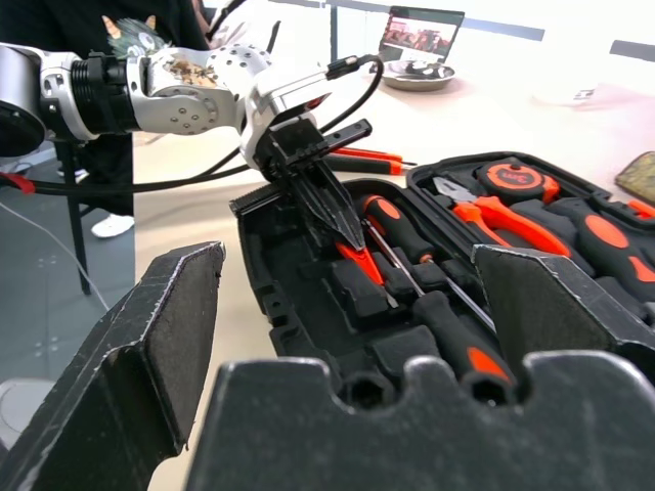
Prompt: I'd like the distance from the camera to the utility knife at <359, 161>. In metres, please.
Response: The depth of the utility knife at <359, 161> is 0.426 metres.

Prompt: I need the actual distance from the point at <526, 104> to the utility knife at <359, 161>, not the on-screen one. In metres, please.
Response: Going straight from the point at <526, 104> to the utility knife at <359, 161> covers 0.333 metres.

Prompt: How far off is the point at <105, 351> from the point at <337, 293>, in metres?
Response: The point at <337, 293> and the point at <105, 351> sit about 0.207 metres from each other.

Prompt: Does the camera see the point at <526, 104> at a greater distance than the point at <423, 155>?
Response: Yes.

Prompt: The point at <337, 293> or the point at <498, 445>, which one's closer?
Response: Comparing how far the point at <498, 445> and the point at <337, 293> are from the camera, the nearer is the point at <498, 445>.

